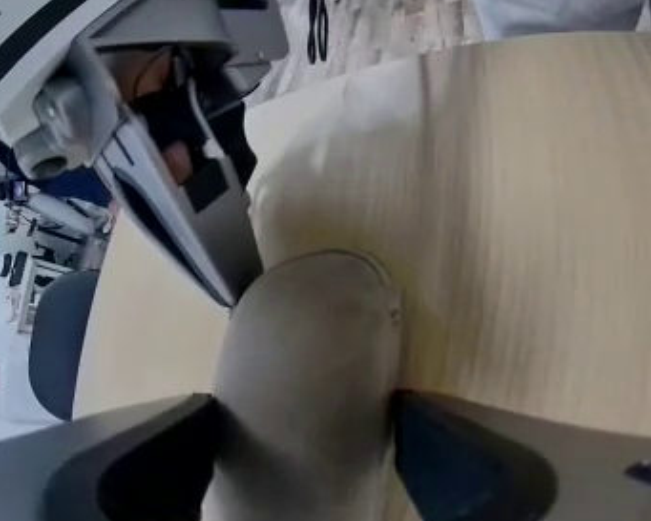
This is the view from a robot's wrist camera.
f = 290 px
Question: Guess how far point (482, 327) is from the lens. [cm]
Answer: 11.3cm

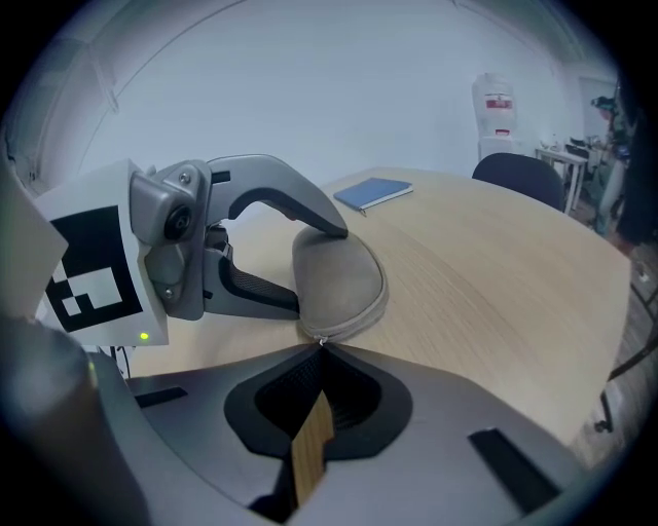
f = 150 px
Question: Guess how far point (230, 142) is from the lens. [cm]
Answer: 57.2cm

